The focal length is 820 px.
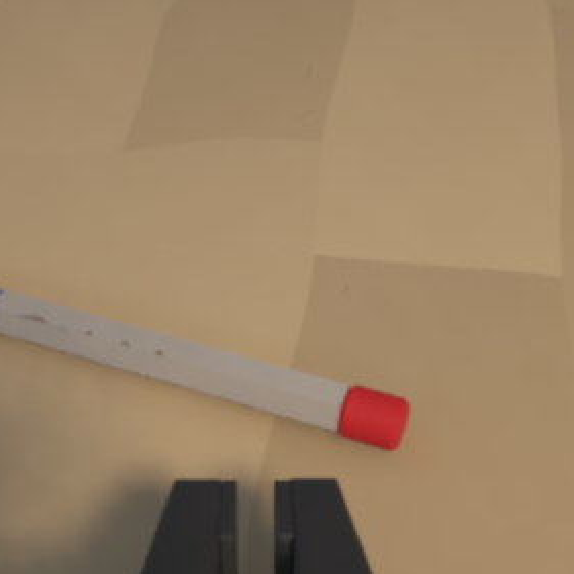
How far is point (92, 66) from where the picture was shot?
0.814ft

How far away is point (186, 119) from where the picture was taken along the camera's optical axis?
22.7 cm

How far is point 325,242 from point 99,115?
8.2cm

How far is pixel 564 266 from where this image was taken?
181mm

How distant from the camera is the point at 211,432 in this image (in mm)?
155

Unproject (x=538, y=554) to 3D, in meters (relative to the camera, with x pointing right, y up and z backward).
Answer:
(0.042, -0.044, -0.135)

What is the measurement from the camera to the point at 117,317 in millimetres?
177

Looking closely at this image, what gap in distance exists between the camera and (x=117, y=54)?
0.25 meters

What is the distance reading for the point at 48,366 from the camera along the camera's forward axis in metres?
0.17

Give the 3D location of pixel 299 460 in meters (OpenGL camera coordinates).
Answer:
(0.002, -0.032, -0.150)

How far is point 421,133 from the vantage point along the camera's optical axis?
21.7 centimetres

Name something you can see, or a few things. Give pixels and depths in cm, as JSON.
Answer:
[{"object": "pencil", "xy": [178, 362], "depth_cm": 15.6}]

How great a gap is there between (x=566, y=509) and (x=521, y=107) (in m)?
0.12
